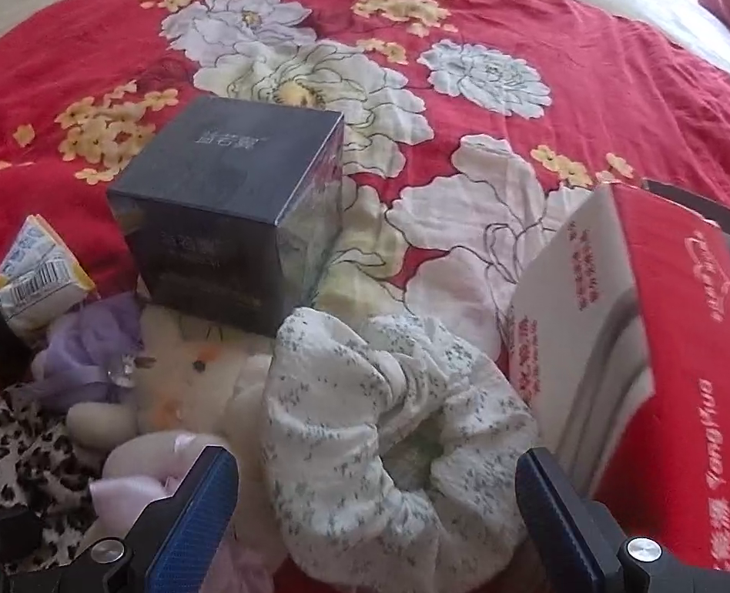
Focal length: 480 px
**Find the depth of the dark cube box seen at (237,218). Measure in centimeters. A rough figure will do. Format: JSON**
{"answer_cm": 15}

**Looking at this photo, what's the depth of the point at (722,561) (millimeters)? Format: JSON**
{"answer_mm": 83}

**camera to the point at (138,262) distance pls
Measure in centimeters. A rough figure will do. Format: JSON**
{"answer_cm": 19}

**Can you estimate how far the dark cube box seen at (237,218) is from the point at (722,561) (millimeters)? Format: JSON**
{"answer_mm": 179}

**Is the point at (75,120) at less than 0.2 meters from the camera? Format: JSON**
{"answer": false}

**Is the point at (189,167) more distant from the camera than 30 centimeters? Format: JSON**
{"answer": false}

